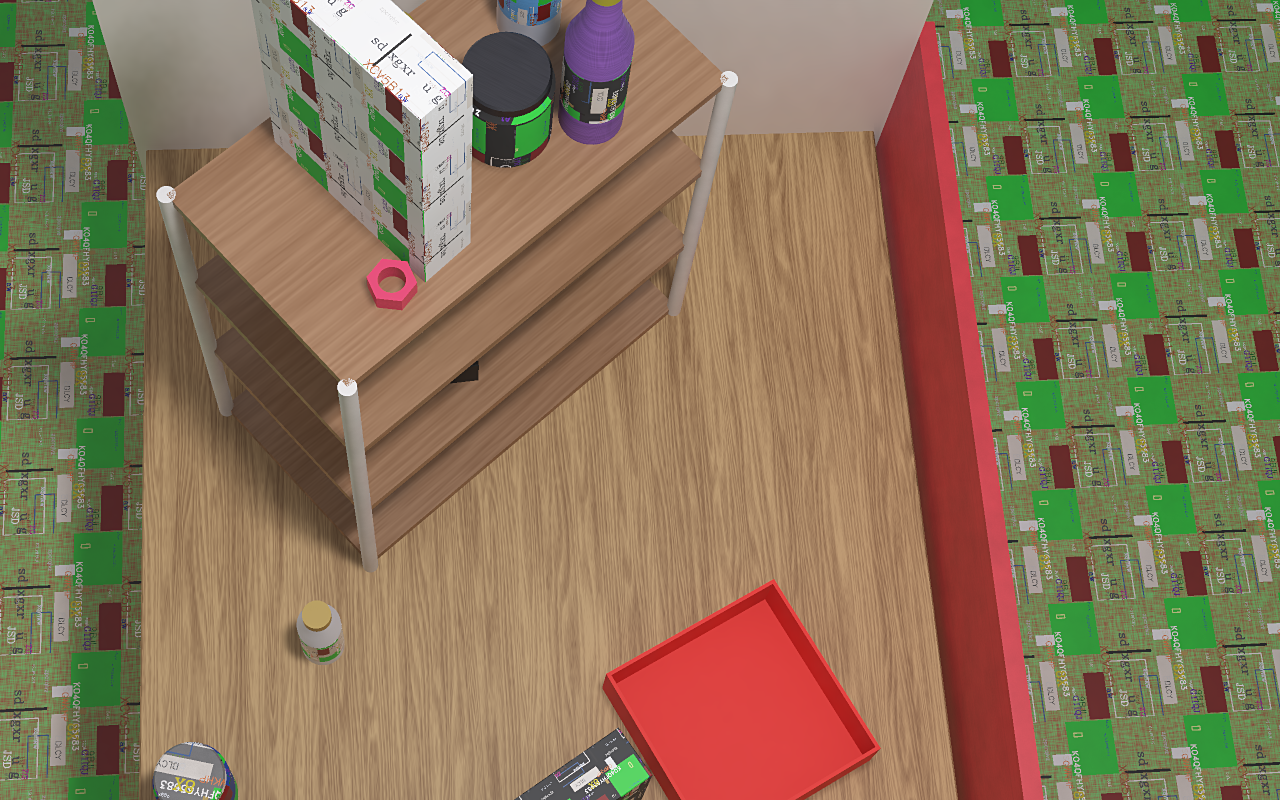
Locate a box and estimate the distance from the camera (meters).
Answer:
[374,119], 1.667 meters

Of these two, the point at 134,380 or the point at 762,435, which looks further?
the point at 134,380

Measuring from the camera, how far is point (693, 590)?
2353 mm

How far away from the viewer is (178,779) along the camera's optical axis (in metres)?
2.121

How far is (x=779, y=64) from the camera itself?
2412 millimetres

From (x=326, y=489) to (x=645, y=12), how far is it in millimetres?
685

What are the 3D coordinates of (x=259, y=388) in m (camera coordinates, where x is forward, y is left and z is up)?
(2.197, 0.396, 0.012)

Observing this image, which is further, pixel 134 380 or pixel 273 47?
pixel 134 380

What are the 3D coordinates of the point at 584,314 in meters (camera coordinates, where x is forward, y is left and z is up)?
(2.257, 0.059, 0.091)

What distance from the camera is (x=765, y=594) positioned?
2.328 meters

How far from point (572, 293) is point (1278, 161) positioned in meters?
1.555

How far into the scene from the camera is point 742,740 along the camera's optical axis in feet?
7.526

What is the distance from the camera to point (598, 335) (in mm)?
2441

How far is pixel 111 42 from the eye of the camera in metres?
2.263

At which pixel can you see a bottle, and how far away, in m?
(320, 633), 2.195 m

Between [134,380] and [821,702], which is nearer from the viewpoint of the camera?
[821,702]

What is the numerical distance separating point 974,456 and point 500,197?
61.3 cm

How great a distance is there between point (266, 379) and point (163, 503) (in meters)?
0.238

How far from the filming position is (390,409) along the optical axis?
6.605 feet
